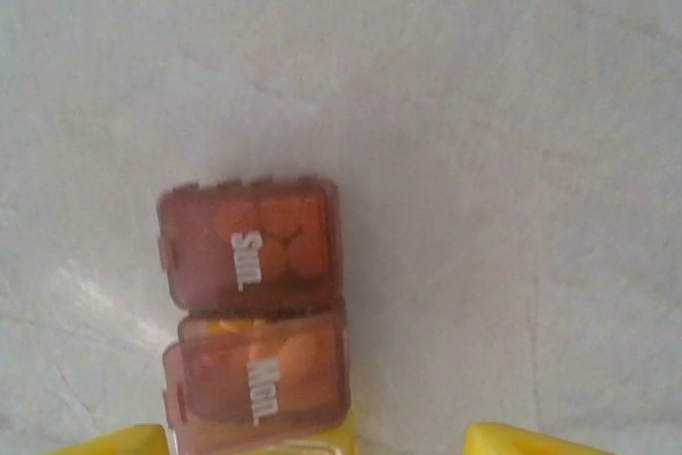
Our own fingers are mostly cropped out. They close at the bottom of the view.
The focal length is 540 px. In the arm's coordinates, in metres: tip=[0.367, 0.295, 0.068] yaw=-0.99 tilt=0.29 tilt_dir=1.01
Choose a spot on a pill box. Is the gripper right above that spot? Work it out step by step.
Pill box: pixel (251, 247)
Where the gripper would land: (330, 385)
Gap right in the image ≈ -0.017 m
Gap up in the image ≈ 0.030 m
Image right, in the arm's axes = (cos(yaw), sin(yaw)) = (cos(-0.99), sin(-0.99)) = (0.549, -0.836)
Image up, in the arm's axes = (-sin(yaw), cos(yaw)) = (0.836, 0.549)
Move = gap right * image right + gap up * image up = -0.017 * (0.549, -0.836) + 0.030 * (0.836, 0.549) = (0.016, 0.031) m
Target = tip + move = (0.367, 0.295) + (0.016, 0.031) = (0.383, 0.326) m
Length of the move = sqrt(0.016^2 + 0.031^2) = 0.035 m
Lined up (within 0.02 m)? 0.035 >= 0.02, so no
